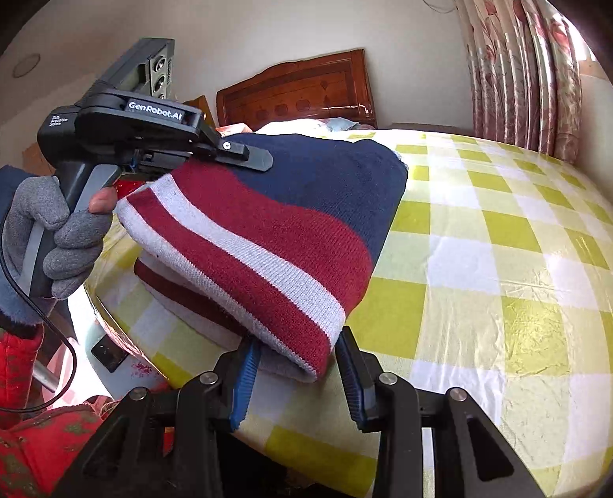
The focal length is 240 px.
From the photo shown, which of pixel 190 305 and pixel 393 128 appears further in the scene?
pixel 393 128

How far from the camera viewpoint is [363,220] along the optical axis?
0.509 feet

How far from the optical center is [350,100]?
1.492 m

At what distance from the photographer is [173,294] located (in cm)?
18.4

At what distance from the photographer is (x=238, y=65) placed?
5.593ft

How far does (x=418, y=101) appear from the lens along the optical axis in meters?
1.335

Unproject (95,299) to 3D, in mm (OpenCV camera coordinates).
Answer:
(-289, 62, 233)

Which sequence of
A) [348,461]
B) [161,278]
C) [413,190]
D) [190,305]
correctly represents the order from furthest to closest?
[413,190] → [161,278] → [190,305] → [348,461]

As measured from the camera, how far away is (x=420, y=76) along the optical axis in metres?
1.206

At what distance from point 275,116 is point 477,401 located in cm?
212.3

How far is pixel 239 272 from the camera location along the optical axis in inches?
4.39

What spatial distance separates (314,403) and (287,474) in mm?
42

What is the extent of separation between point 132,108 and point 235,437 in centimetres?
18.5

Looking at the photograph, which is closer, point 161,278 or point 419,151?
point 161,278

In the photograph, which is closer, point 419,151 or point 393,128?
point 419,151

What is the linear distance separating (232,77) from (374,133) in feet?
6.870

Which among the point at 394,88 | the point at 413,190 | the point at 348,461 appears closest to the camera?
the point at 348,461

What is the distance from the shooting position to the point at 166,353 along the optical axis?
5.70 inches

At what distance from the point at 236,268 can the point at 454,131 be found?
1.707 metres

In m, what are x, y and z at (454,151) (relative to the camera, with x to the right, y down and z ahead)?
(0.247, -0.167, 0.328)

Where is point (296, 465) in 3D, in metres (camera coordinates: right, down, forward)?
(-0.003, 0.100, 0.079)

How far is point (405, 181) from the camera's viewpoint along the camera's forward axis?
224 millimetres

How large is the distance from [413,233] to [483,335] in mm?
102
